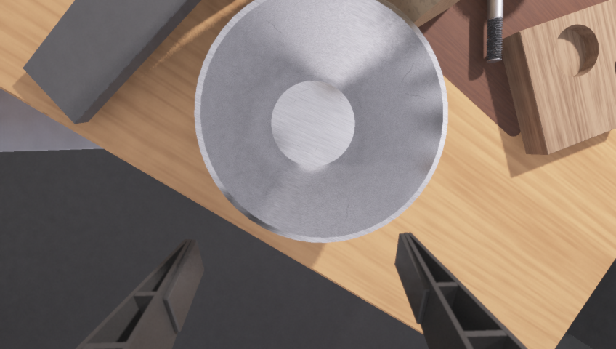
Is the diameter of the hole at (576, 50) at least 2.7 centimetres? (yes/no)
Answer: Yes.
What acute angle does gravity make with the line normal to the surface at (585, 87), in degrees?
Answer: 0
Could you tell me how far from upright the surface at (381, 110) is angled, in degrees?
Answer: 35
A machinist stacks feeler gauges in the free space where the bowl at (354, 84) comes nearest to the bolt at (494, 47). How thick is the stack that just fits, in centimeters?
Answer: 9.6
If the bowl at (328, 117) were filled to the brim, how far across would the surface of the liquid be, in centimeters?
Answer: 15.6
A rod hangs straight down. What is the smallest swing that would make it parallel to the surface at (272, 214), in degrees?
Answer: 31
